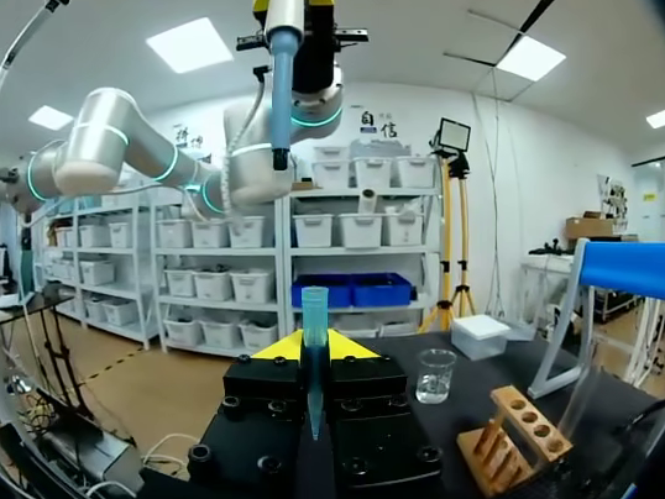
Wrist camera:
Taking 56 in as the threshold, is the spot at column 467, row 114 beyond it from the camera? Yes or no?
yes
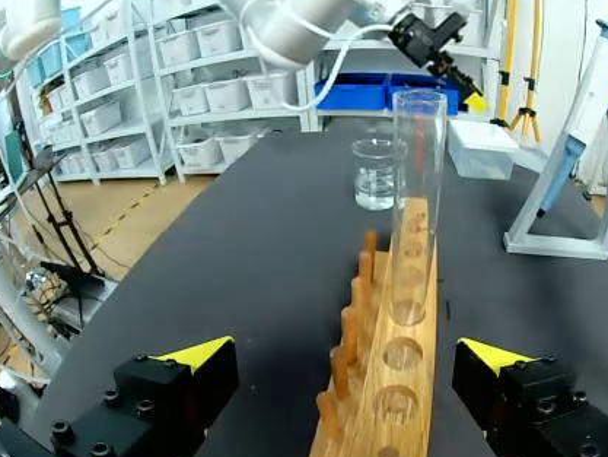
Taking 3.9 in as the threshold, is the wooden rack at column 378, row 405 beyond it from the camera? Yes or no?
yes
